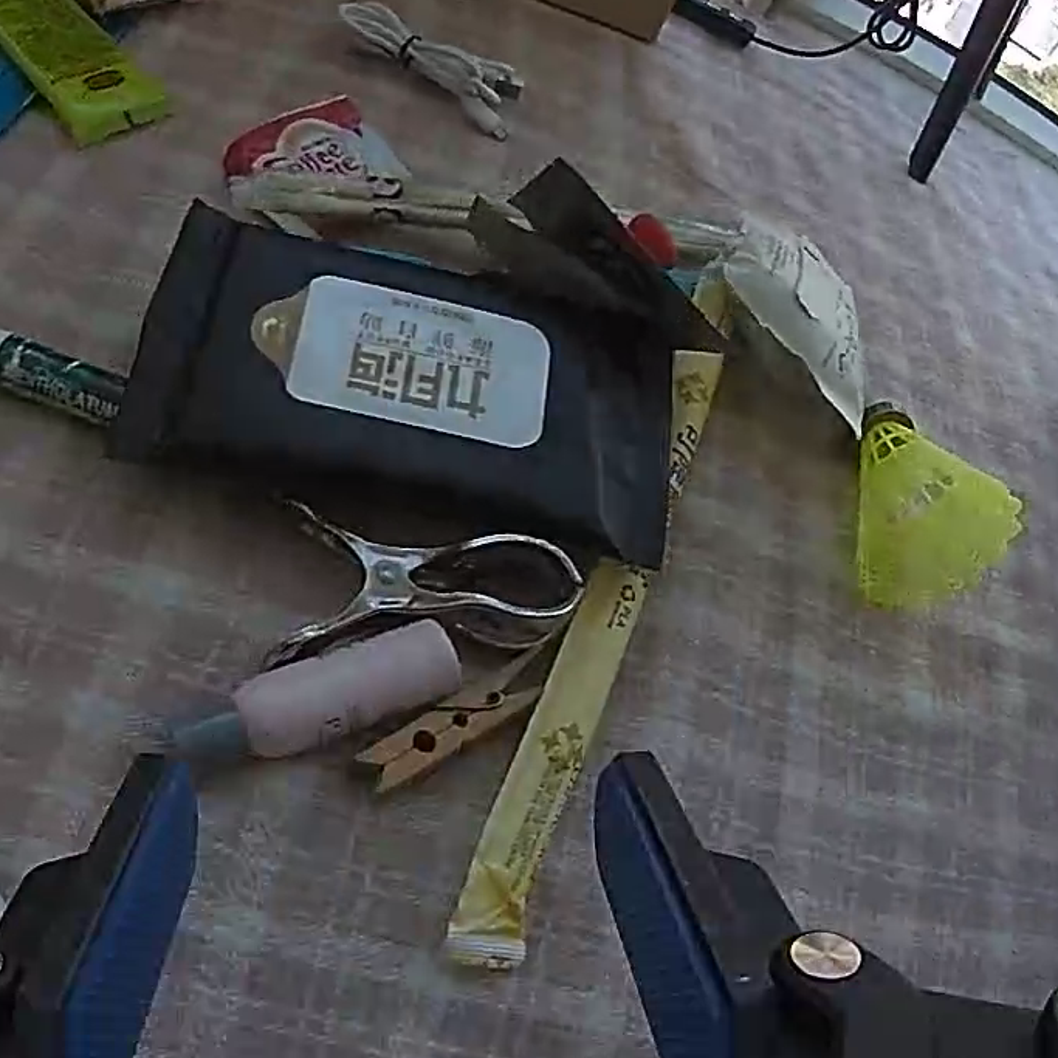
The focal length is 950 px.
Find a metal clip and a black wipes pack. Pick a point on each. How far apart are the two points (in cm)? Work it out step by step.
Metal clip: pixel (457, 573), depth ≈ 23.9 cm
Black wipes pack: pixel (412, 389), depth ≈ 24.3 cm
Offset in the image plane ≈ 4.8 cm
Depth offset = 24.3 - 23.9 = 0.4 cm
Straight-line distance = √(offset in the image plane² + depth offset²) = √(4.8² + 0.4²) = 4.8 cm
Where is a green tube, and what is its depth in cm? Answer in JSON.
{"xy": [47, 33], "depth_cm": 31.5}
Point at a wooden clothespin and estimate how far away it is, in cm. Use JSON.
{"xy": [449, 721], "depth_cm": 22.7}
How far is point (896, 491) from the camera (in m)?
0.284
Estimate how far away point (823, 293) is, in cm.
31.8
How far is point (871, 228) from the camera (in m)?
0.408
